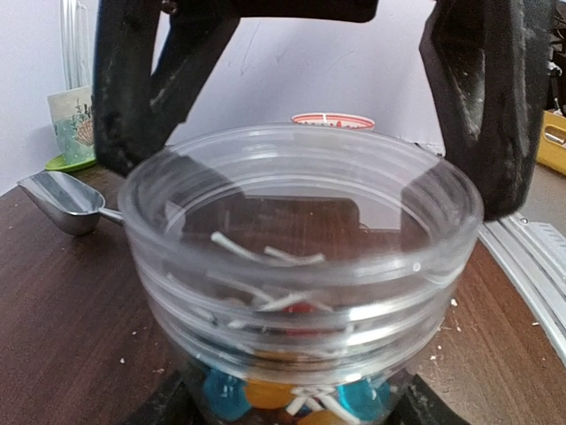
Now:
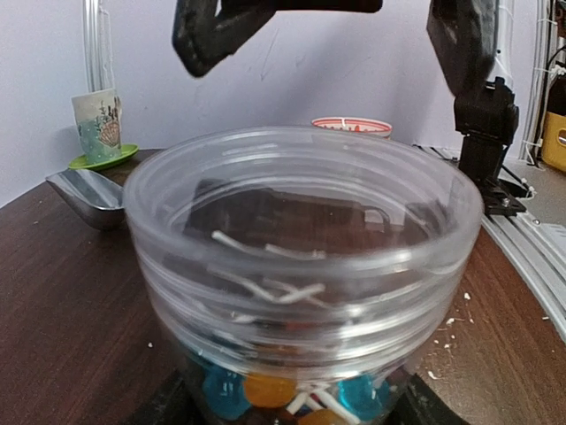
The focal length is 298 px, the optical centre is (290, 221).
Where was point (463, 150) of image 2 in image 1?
[448, 146]
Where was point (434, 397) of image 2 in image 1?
on the gripper
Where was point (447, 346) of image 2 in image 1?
[433, 358]
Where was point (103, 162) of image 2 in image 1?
[79, 162]
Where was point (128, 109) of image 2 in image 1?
hidden
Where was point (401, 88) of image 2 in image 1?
[385, 83]
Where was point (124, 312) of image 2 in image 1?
[96, 324]
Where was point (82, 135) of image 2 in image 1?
[58, 135]
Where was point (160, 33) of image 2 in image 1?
hidden
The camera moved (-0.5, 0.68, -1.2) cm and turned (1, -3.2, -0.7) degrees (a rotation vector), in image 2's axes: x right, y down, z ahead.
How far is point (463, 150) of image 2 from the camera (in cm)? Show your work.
In image 1: (448, 146)
Lens distortion: too large to triangulate
Estimated depth: about 36.4 cm
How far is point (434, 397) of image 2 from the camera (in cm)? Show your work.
In image 1: it moves with the camera, so can't triangulate
Estimated depth: about 6.1 cm
